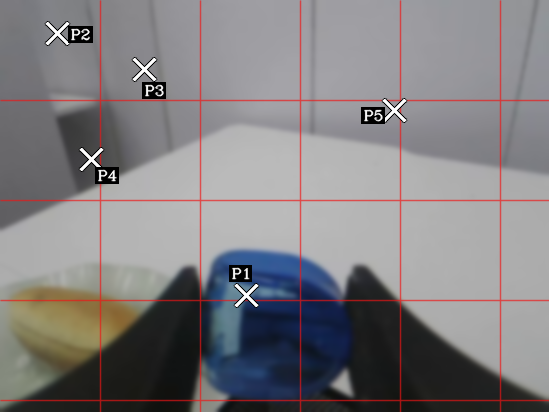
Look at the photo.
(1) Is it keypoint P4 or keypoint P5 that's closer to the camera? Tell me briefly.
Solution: keypoint P5
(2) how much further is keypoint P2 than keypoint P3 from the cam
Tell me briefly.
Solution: Roughly 0.20 meters.
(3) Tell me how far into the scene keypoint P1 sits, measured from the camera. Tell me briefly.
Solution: 0.10 meters.
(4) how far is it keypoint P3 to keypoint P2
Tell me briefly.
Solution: ~0.45 meters
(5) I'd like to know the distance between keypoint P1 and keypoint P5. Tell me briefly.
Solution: approx 0.86 meters
